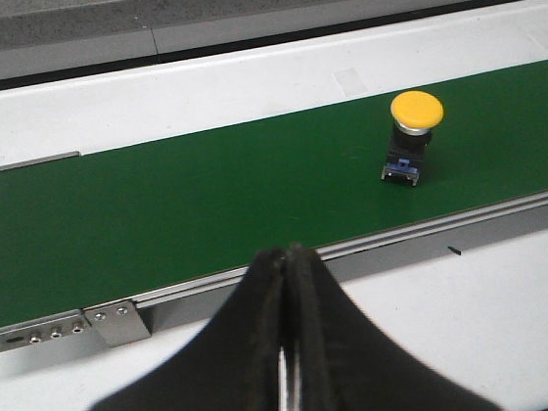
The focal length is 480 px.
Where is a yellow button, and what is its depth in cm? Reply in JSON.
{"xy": [415, 109], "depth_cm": 35.2}
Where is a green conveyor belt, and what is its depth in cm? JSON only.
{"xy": [86, 231], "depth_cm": 38.3}
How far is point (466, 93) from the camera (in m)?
0.474
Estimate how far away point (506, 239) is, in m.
0.454
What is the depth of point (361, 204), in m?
0.395
